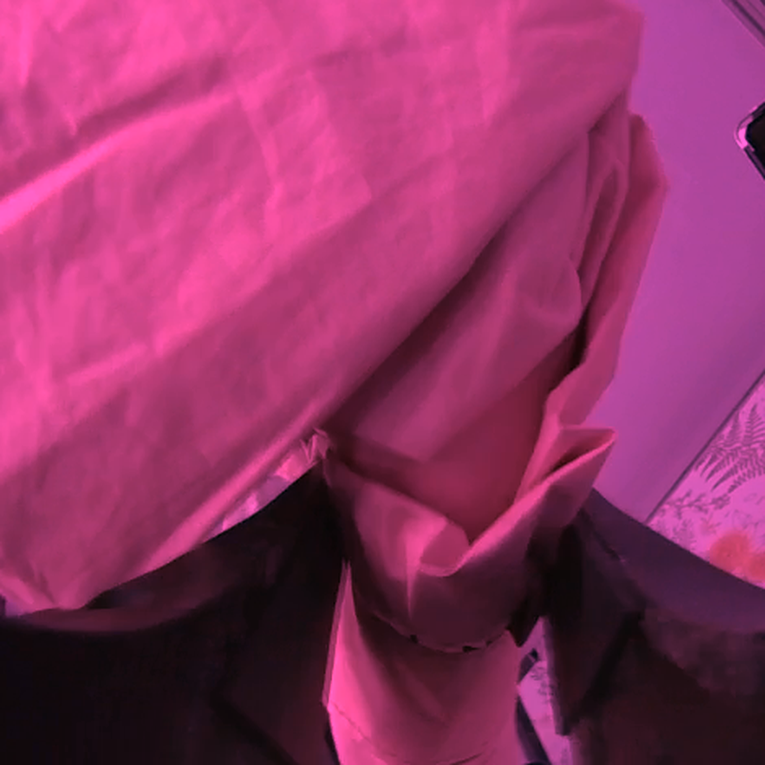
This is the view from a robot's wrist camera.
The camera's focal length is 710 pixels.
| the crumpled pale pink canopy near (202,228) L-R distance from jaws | 3.3 cm to the left |
